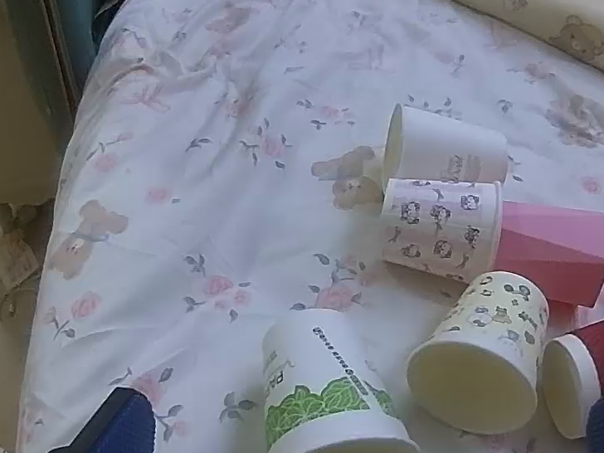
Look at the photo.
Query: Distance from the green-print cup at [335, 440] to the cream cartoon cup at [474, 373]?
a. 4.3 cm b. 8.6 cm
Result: b
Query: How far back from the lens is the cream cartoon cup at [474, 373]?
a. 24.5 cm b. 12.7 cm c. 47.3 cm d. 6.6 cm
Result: a
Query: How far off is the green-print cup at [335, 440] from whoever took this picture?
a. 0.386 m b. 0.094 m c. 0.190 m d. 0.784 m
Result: c
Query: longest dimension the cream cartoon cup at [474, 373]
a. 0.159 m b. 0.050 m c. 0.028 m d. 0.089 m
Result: d
